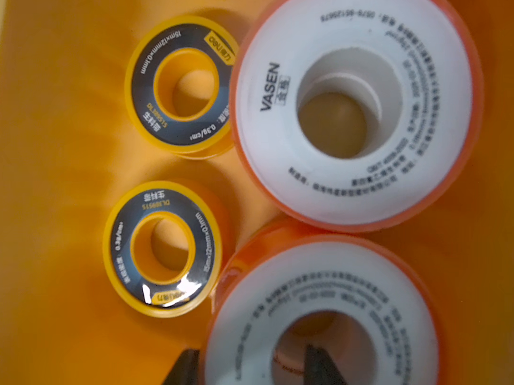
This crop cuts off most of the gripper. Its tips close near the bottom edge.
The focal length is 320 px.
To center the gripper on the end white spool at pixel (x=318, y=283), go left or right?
Right.
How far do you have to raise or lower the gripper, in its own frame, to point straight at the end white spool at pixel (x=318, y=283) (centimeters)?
2.6cm up.
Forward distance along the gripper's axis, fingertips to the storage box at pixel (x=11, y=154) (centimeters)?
3.3cm.
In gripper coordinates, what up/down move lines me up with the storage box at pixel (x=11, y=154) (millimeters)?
50mm up.
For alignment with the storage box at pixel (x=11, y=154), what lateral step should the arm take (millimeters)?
75mm left.
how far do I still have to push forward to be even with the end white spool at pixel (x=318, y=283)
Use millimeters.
5mm.
